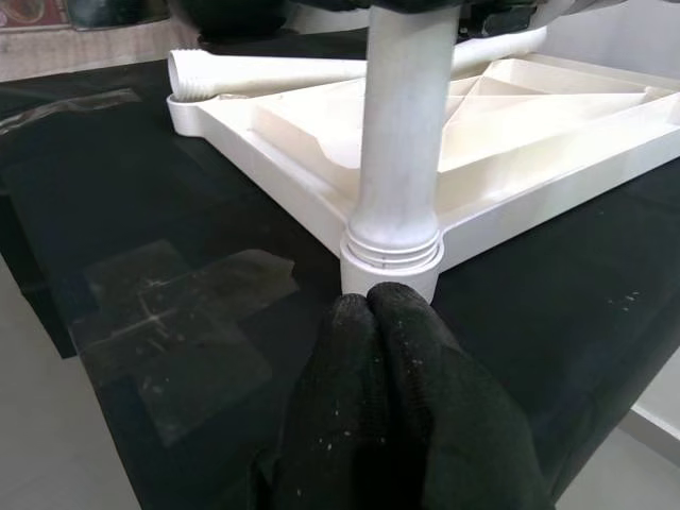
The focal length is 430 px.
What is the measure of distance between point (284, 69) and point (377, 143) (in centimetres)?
28.0

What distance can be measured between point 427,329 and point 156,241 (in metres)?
0.230

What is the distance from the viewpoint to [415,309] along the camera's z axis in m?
0.078

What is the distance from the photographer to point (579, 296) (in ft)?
0.751

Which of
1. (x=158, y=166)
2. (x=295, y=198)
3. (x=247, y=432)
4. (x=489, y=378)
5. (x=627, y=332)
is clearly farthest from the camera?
(x=158, y=166)

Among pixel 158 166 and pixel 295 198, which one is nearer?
pixel 295 198

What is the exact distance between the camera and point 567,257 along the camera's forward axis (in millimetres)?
256

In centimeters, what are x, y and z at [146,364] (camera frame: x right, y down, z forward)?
(-8.8, 4.5, 18.4)

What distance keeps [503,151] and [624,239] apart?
0.097 metres

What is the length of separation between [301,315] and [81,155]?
278mm

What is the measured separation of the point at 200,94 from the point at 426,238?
0.295 metres

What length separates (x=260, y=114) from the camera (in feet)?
1.167

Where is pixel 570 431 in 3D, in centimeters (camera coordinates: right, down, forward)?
(8.6, 6.7, 17.0)

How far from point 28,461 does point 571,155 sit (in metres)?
0.992

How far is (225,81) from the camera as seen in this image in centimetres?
38.9

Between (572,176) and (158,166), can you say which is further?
(158,166)

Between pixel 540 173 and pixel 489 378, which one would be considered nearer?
pixel 489 378

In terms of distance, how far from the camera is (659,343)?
214 millimetres

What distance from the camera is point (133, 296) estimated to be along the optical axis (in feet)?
0.722

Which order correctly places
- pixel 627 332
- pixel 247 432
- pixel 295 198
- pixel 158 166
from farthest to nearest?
pixel 158 166 → pixel 295 198 → pixel 627 332 → pixel 247 432

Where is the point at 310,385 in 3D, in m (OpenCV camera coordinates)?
(-0.006, 0.019, 0.066)

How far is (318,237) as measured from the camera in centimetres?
26.0

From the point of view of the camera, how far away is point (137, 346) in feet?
0.633
